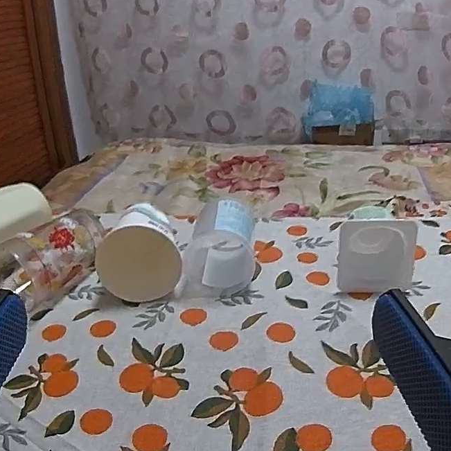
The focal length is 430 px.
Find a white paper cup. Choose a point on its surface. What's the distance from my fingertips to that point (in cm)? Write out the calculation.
Where the fingertips would meet: at (203, 293), depth ≈ 12.9 cm
White paper cup: at (138, 260), depth ≈ 33.7 cm
Ahead = object depth − fingertip depth = 33.7 − 12.9 = 20.8 cm
Right of the fingertips ≈ -5.0 cm
Down from the fingertips ≈ 3.2 cm
Total distance = √(ahead² + right² + down²) = √(20.8² + (-5.0)² + 3.2²) = 21.6 cm
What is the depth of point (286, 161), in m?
1.39
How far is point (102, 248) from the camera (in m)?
0.33
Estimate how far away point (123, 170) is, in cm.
139.3
